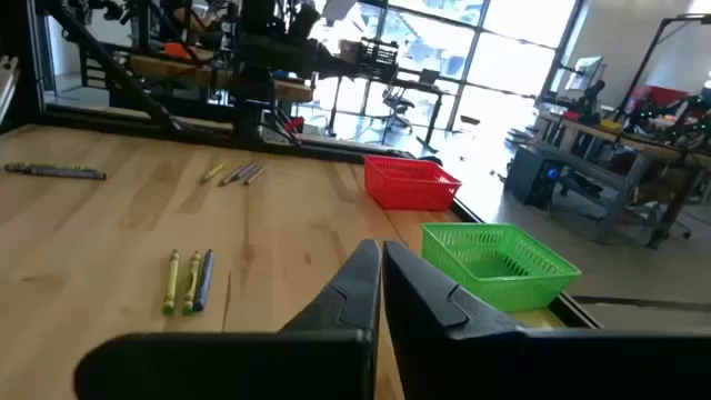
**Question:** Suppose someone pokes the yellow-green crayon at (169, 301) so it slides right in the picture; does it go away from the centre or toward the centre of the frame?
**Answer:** toward the centre

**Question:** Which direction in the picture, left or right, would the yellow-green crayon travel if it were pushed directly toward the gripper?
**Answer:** right

